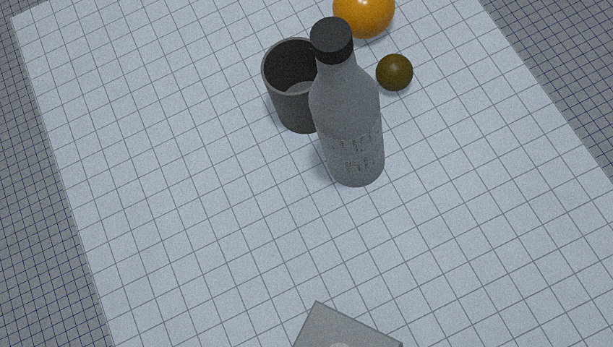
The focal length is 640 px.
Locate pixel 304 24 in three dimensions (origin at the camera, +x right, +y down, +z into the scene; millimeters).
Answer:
(-2, -172, 739)

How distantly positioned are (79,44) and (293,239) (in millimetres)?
370

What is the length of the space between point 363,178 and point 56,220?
1.110m

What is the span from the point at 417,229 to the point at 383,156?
7.9 cm

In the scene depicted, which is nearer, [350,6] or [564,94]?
[350,6]

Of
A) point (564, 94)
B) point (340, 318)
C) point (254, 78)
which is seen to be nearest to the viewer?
point (340, 318)

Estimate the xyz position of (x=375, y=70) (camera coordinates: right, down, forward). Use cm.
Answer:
(7.3, -10.9, 67.6)

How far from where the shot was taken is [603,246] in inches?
23.46

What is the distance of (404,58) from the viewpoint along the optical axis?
2.170 ft

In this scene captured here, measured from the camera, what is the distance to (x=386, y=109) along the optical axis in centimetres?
68.2

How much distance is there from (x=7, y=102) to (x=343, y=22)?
1468mm

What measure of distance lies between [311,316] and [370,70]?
28.1cm

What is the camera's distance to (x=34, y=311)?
1447mm

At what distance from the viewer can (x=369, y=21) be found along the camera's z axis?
2.203 feet

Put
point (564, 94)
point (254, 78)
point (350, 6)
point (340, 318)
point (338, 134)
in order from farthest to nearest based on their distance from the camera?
point (564, 94) → point (254, 78) → point (350, 6) → point (340, 318) → point (338, 134)

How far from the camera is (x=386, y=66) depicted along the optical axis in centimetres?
65.8

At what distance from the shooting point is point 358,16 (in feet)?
2.196

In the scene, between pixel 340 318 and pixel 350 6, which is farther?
pixel 350 6

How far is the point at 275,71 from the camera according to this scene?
66.0cm

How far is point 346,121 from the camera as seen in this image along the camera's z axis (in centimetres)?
52.2

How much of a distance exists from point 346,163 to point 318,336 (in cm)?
16.0

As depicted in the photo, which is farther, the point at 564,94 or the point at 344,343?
the point at 564,94

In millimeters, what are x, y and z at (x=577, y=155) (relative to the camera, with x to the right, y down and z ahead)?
(269, -18, 632)
